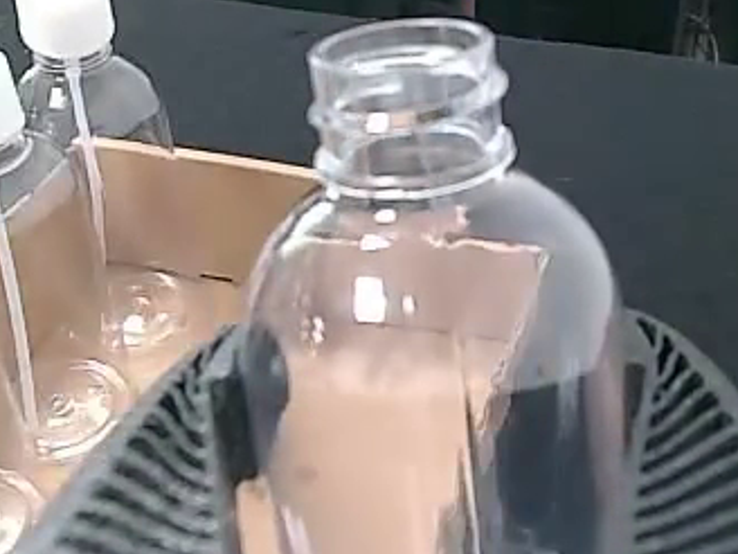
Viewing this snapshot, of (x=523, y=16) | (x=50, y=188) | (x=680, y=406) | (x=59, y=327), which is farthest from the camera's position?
(x=523, y=16)

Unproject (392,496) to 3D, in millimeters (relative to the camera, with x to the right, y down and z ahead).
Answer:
(3, 24, 116)

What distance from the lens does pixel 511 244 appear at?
0.112 metres

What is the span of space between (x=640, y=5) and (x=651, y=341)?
56.83 inches

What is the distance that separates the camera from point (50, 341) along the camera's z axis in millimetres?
323

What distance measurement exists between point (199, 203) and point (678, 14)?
1.312m

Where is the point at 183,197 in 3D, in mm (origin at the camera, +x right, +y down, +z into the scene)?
(-57, -25, 324)

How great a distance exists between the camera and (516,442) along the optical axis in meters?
0.113

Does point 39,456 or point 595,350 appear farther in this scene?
point 39,456

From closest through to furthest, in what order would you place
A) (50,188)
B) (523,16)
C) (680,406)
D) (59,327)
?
(680,406) → (50,188) → (59,327) → (523,16)

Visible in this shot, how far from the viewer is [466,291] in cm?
11.1

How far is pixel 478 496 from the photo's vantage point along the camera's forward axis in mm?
115

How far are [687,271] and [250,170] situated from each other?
5.97 inches

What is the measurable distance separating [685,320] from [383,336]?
0.239 m

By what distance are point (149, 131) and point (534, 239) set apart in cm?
20.2

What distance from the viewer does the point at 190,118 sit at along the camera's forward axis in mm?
428

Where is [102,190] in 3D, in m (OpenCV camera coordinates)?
(-0.074, -0.025, 0.295)

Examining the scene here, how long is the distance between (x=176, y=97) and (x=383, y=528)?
0.349 m

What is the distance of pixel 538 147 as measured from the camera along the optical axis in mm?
401

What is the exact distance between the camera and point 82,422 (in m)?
0.314

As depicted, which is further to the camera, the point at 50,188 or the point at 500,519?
the point at 50,188

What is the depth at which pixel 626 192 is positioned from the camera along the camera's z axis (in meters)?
0.378

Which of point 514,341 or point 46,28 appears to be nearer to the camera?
point 514,341
